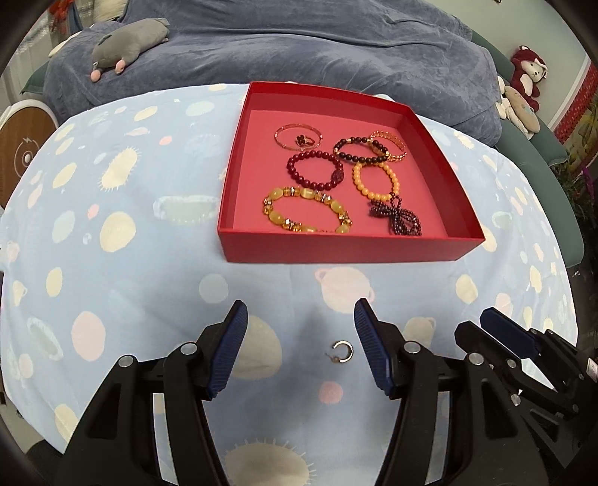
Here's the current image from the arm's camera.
**Estimate the distance between the camera and the red box located at (351, 249). I need it in meters. Use a full sentence.**
Seen from the camera, the red box located at (351, 249) lies at a depth of 0.167 meters.

**Can you tell how far the table located at (112, 262) is from the camera? I need it in meters. Tell me briefly.**
The depth of the table located at (112, 262) is 0.159 meters.

**Let me check the distance from the red box located at (351, 249) to the point at (104, 191). I need it in meters. Use a full sentence.**
Measured point to point, the red box located at (351, 249) and the point at (104, 191) are 0.274 meters apart.

**Now find how far the point at (236, 392) is from the table located at (112, 262). I need it in meters. Use a full sentence.**
The table located at (112, 262) and the point at (236, 392) sit about 0.157 meters from each other.

